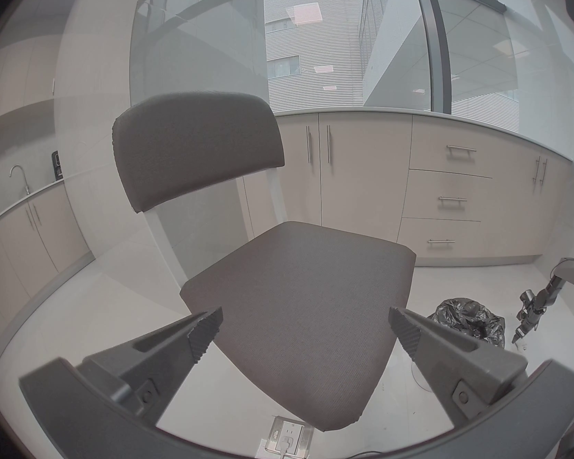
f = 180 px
How far off is the spot at pixel (259, 136) from whoever took this picture? (Unit: cm) A rough figure will do.
Somewhere near 40 centimetres.
How far off is the spot at pixel (225, 178) from whoever took this picture? (Unit: cm) A rough figure will do.
Somewhere near 36 centimetres.
How far off is the spot at pixel (384, 161) from whoever took this picture? (Unit: cm) A rough figure will do.
Somewhere near 63 centimetres.
How far off is the spot at pixel (219, 136) from whoever took this picture? (Unit: cm) A rough figure will do.
Somewhere near 33 centimetres.
How far off is the spot at pixel (377, 298) from whoever took this picture? (Unit: cm) A rough figure will do.
Somewhere near 24 centimetres.
How far off is the spot at pixel (446, 297) from whoever took this picture? (Unit: cm) A rough figure will do.
Somewhere near 64 centimetres.
Less than 100 centimetres between the lens and the spot at pixel (393, 215)?
Yes
